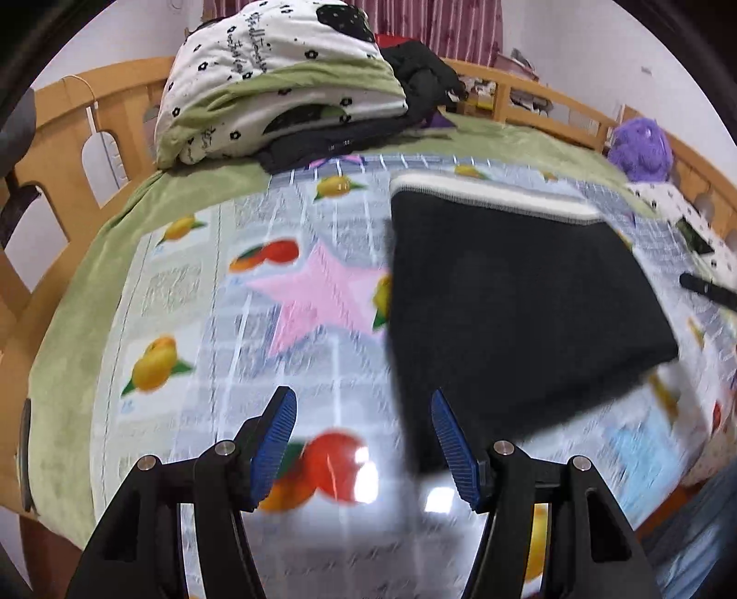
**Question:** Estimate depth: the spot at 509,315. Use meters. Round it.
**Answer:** That's 0.19 meters.

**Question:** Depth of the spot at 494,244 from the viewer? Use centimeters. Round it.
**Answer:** 24 centimeters.

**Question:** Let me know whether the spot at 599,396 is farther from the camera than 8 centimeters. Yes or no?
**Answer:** Yes.

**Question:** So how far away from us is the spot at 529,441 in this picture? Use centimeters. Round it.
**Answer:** I'd say 17 centimeters.

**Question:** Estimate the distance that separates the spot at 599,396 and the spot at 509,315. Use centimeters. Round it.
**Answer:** Roughly 10 centimeters.

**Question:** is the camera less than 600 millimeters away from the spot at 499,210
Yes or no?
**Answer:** Yes.

